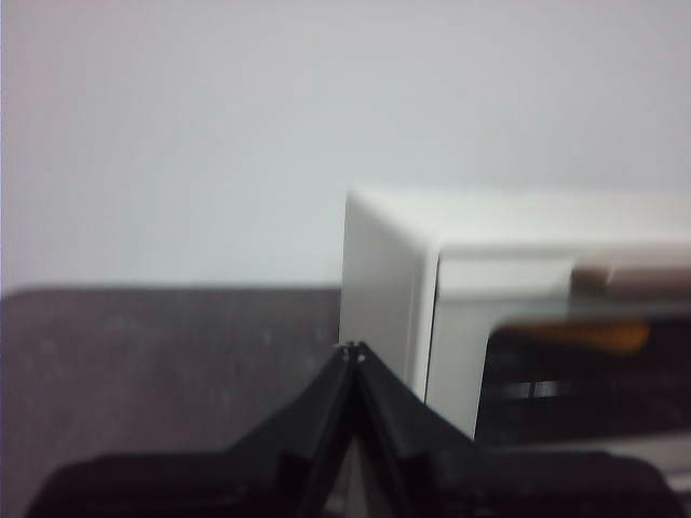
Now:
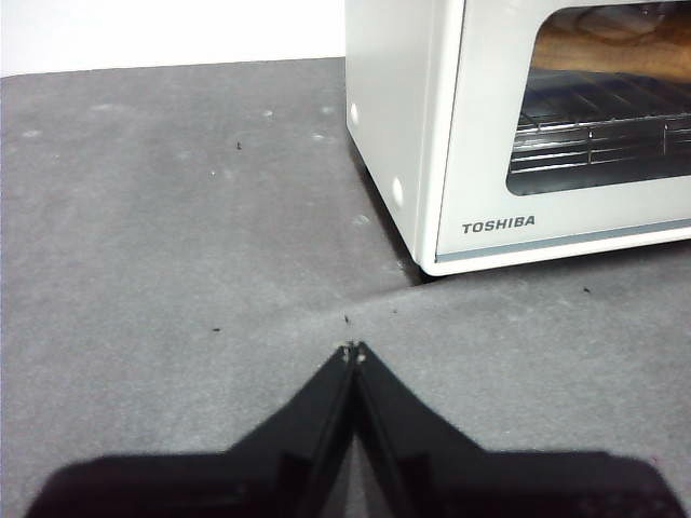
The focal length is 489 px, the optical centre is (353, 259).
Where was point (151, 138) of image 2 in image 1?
[159, 356]
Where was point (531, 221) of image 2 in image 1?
hidden
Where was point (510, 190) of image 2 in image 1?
hidden
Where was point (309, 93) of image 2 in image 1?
[303, 320]
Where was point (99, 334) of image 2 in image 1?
out of view
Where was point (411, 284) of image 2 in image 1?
out of view
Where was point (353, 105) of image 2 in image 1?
hidden
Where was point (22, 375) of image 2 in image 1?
out of view
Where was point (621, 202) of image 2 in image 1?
hidden
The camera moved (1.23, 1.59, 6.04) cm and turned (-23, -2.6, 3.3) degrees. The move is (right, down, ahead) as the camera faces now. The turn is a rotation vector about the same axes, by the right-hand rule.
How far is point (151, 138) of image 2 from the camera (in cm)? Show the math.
Match in image 1: (159, 356)
Lens distortion: small
With the camera's turn undone = (159, 356) rotated by (23, 2.6, -3.3) degrees = (185, 167)
Parallax in x = 185 - 151 = 34 px
Pixels from centre = 185 - 353 = -168 px
Depth = (focal length · move right - pixels from centre · move ahead) / parallax = (489 · 1.23 - (-168) · 6.04) / 34 = (601.47 - (-1014.72)) / 34 = 1616.19 / 34 = 47.5 cm
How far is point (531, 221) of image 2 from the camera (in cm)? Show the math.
Match in image 1: hidden, so can't triangulate
Estimated depth ≈ 26.2 cm
